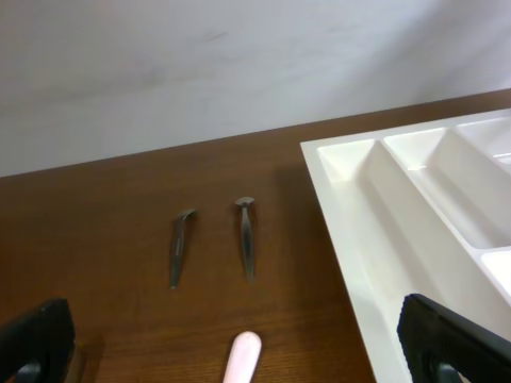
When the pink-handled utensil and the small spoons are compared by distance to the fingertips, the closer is the pink-handled utensil.
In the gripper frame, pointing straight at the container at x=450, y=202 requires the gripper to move down.
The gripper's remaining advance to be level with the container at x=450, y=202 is 252 mm.
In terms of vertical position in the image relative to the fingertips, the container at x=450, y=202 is further up.
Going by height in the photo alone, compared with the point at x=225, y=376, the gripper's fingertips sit higher.
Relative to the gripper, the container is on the right.
